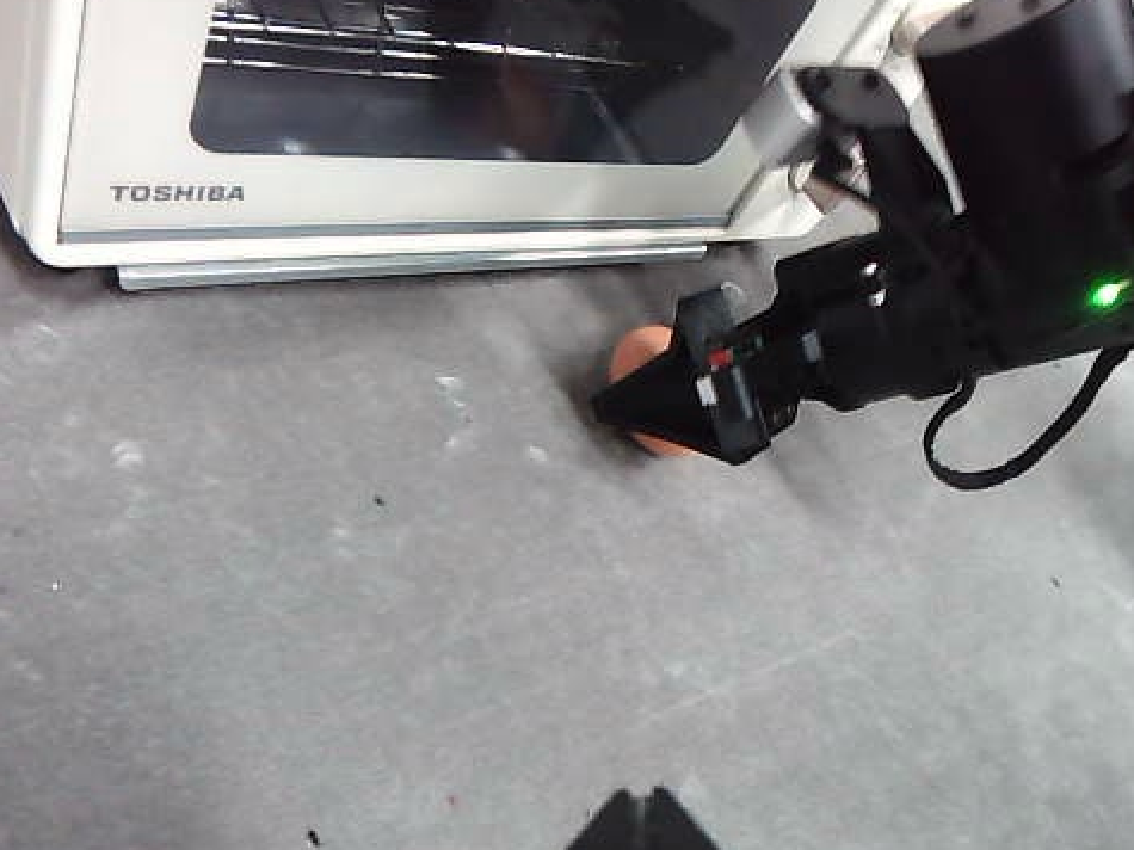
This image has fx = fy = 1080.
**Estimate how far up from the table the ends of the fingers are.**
20.5 centimetres

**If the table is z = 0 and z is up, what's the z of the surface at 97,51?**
10.8 centimetres

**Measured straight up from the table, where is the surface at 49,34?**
11.1 centimetres

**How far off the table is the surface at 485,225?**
3.7 centimetres

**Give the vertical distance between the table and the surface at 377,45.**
11.3 centimetres

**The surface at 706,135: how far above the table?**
8.5 centimetres

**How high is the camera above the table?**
30.8 centimetres

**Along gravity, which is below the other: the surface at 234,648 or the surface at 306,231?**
the surface at 234,648

